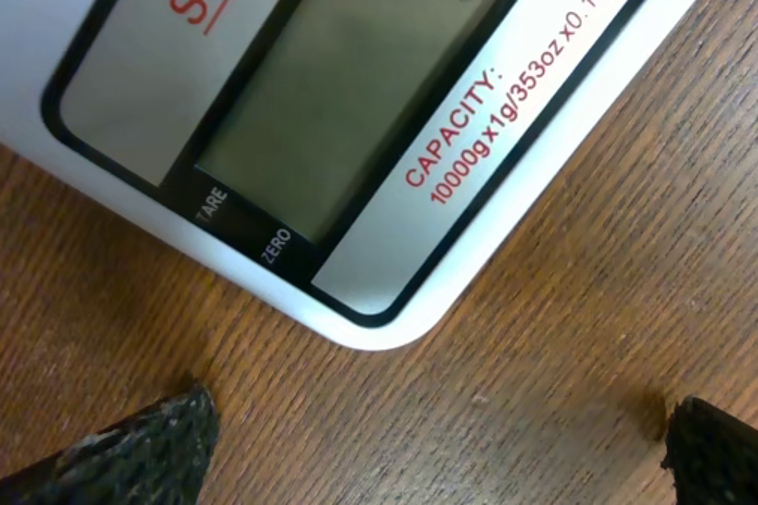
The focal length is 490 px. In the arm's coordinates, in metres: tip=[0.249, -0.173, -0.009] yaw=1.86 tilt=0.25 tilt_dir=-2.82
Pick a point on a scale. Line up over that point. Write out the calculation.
Scale: pixel (328, 126)
Spot straight below the gripper: (446, 409)
Offset right in the image ≈ -0.017 m
Offset up in the image ≈ 0.056 m
Image right, in the arm's axes = (cos(yaw), sin(yaw)) = (cos(1.86), sin(1.86)) = (-0.285, 0.958)
Image up, in the arm's axes = (-sin(yaw), cos(yaw)) = (-0.958, -0.285)
Move = offset right × image right + offset up × image up = -0.017 × (-0.285, 0.958) + 0.056 × (-0.958, -0.285) = (-0.049, -0.032) m
Target = tip + move = (0.249, -0.173) + (-0.049, -0.032) = (0.200, -0.205) m
Length of the move = √((-0.049)² + (-0.032)²) = 0.059 m
Lined up before the move (within 0.02 m)? 0.059 ≥ 0.02, so no
